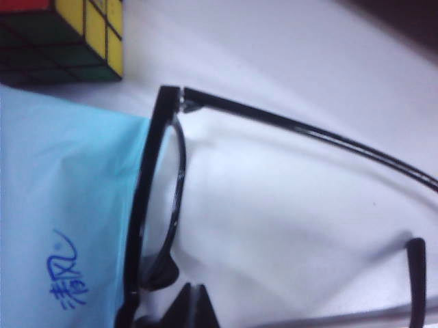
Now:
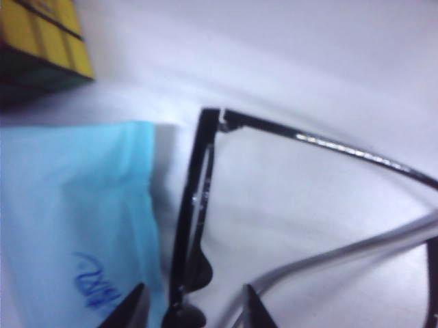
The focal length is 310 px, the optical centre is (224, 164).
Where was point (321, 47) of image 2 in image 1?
[342, 95]
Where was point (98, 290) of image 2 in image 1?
[65, 278]
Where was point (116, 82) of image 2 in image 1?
[142, 84]
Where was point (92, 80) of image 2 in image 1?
[119, 78]
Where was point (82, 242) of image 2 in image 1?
[65, 223]
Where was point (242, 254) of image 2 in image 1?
[223, 283]
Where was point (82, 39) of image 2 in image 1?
[121, 39]
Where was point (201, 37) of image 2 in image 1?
[231, 61]
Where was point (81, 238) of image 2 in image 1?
[65, 218]
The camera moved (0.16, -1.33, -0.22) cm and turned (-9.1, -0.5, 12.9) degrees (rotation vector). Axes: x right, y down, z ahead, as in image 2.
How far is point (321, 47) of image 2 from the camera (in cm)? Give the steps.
In image 1: (342, 95)
Lens distortion: small
Corrected for the turn = (342, 95) rotated by (9.1, 0.5, -12.9) degrees = (327, 14)
Disparity in y = 14 - 47 = -33 px
Pixels from centre = 14 - 164 = -150 px
Depth = (focal length × move down - pixels from centre × move ahead) / disparity = (310 × (-1.33) - (-150) × (-0.22)) / (-33) = (-412.3 - 33) / (-33) = -445.3 / (-33) = 13.5 cm
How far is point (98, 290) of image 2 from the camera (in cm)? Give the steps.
In image 1: (65, 278)
Lens distortion: small
Corrected for the turn = (65, 278) rotated by (9.1, 0.5, -12.9) degrees = (99, 255)
Disparity in y = 255 - 290 = -35 px
Pixels from centre = 255 - 164 = 91 px
Depth = (focal length × move down - pixels from centre × move ahead) / disparity = (310 × (-1.33) - 91 × (-0.22)) / (-35) = (-412.3 - (-20.02)) / (-35) = -392.28 / (-35) = 11.2 cm
